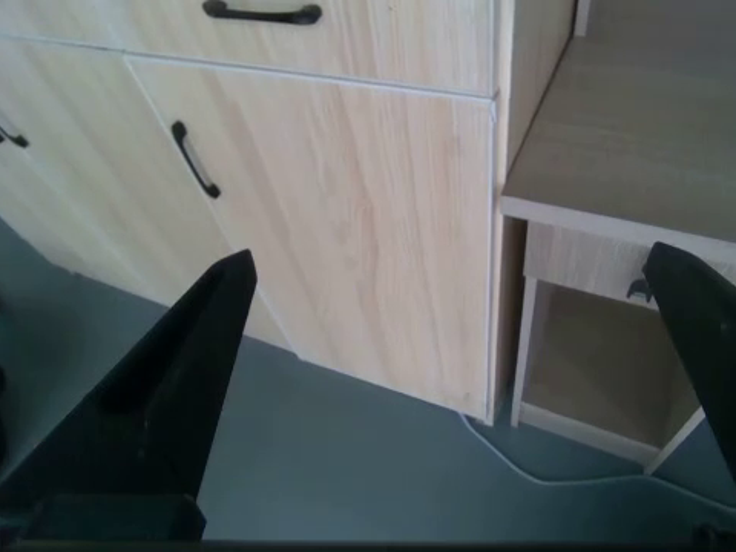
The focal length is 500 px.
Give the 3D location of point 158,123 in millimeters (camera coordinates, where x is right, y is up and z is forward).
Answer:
(-269, 197, 661)

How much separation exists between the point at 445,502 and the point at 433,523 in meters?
0.05

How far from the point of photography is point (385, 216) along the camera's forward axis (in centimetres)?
60.3

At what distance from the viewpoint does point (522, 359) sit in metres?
0.79

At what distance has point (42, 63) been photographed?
67.2cm

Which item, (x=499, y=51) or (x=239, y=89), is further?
(x=239, y=89)

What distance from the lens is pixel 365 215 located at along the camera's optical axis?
618 mm

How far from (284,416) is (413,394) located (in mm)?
321

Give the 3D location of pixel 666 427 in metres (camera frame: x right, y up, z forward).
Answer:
(0.532, -0.270, 0.847)

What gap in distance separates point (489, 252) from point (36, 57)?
24.82 inches

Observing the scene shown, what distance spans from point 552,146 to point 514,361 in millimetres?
488

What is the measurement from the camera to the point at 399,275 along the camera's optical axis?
688 millimetres

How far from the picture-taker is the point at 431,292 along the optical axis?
2.246 feet

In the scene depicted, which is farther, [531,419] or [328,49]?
[531,419]

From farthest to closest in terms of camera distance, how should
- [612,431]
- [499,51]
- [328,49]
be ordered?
[612,431]
[328,49]
[499,51]

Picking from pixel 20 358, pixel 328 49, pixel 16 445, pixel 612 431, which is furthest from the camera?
pixel 20 358

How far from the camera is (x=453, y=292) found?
66.3cm

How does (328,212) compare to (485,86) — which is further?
(328,212)

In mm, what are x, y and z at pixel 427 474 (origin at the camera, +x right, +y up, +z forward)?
(121, -406, 1003)

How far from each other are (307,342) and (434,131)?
2.123 ft

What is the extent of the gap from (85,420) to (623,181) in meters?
0.51

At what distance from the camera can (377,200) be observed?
58.5cm

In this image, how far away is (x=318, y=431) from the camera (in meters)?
1.10
